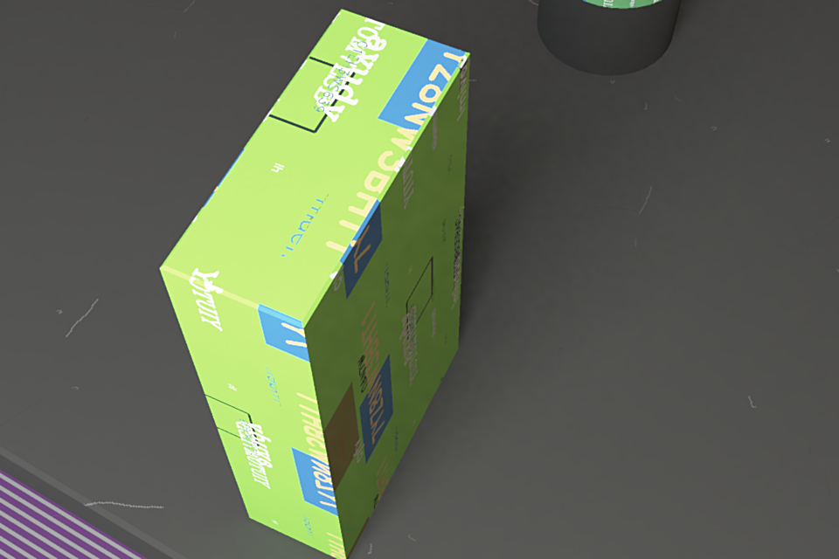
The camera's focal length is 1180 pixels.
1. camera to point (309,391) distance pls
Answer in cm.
~28.7 cm
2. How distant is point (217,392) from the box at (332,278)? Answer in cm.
~6.9 cm
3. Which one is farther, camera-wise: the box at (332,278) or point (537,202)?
point (537,202)
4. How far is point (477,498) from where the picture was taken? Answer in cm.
~40.6 cm
